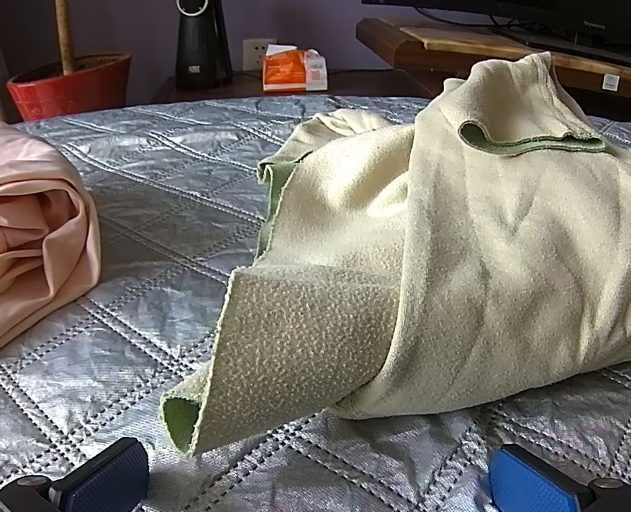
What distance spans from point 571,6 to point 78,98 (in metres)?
0.941

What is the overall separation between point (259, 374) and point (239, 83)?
0.973m

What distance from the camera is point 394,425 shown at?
0.469ft

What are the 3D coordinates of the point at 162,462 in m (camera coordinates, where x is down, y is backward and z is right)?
(0.055, -0.131, -0.042)

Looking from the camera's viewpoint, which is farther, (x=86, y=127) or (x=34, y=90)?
(x=34, y=90)

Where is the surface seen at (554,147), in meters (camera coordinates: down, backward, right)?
(-0.045, -0.191, 0.092)

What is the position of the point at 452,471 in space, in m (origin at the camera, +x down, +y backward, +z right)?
(0.057, -0.129, 0.037)

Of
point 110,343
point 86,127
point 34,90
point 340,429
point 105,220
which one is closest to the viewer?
point 340,429

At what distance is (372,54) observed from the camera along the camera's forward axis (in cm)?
118.0

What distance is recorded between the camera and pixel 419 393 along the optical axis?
129 mm

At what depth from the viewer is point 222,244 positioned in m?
0.231

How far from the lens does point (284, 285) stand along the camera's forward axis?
12.6cm

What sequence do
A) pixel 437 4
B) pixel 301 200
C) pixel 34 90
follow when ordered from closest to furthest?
pixel 301 200, pixel 34 90, pixel 437 4

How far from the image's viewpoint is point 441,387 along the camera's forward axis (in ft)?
0.425

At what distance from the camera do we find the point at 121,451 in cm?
11.4

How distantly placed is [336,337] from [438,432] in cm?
4.6

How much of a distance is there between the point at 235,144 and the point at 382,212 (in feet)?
0.605

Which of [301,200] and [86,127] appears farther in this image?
[86,127]

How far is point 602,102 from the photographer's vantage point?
0.888 meters

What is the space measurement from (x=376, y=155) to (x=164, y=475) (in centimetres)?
13.9

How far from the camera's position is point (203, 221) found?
25.1cm

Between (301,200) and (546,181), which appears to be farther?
(301,200)

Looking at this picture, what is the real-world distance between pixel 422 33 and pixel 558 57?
247mm
